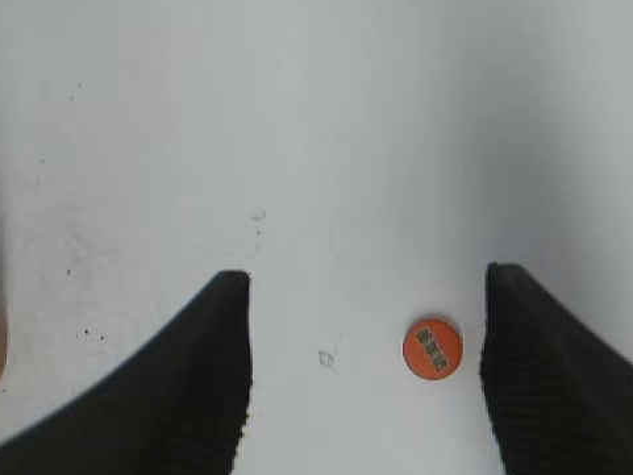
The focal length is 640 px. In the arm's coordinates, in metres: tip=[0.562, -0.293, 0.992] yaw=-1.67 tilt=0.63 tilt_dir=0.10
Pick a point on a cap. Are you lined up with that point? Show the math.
Cap: at (432, 346)
Spot straight below the gripper: (420, 309)
Gap right in the picture ≈ 0.006 m
Gap up in the picture ≈ -0.018 m
Picture right, in the arm's axes = (cos(yaw), sin(yaw)) = (cos(-1.67), sin(-1.67)) = (-0.099, -0.995)
Picture up, in the arm's axes = (-sin(yaw), cos(yaw)) = (0.995, -0.099)
Move = gap right × picture right + gap up × picture up = 0.006 × (-0.099, -0.995) + (-0.018) × (0.995, -0.099) = (-0.019, -0.004) m
Target = tip + move = (0.562, -0.293) + (-0.019, -0.004) = (0.543, -0.297) m
Length of the move = √((-0.019)² + (-0.004)²) = 0.019 m
Lined up (within 0.02 m)? 0.019 < 0.02, so yes
